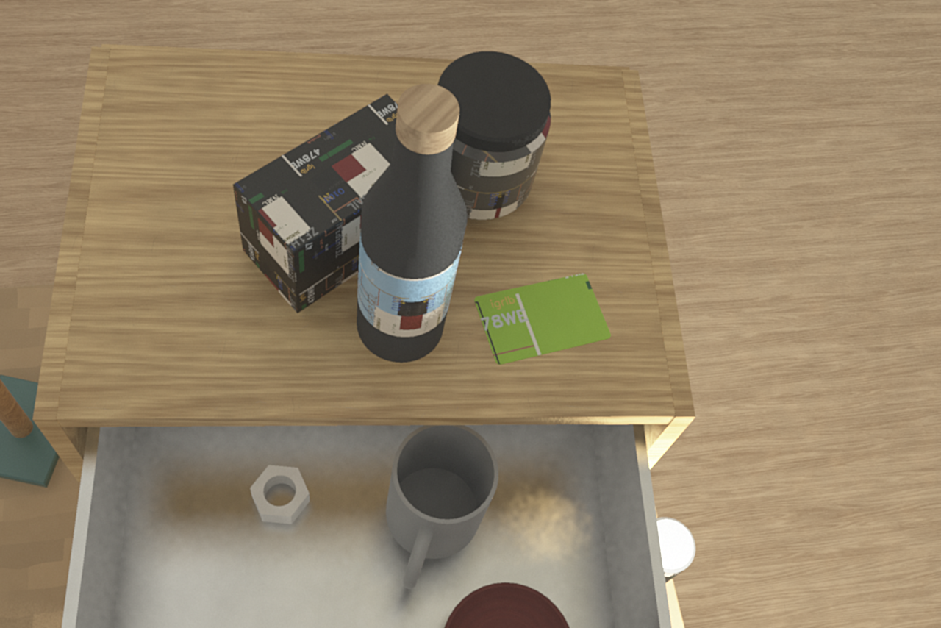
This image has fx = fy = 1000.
The box near (315,204) — depth? Roughly is fine. Reply in plain English.
Answer: The box near (315,204) sits 62 centimetres from the camera.
Estimate depth: the mug near (440,490). Roughly is fine. Reply in plain English.
Answer: The depth at the mug near (440,490) is 79 centimetres.
the nut near (274,479) vs the bottle near (412,232), which is further away
Reply in plain English.
Answer: Of the nut near (274,479) and the bottle near (412,232), the one farther from the camera is the nut.
Assess if the spot at pixel (251,455) is at a larger distance from the camera than the spot at pixel (22,430).
Answer: no
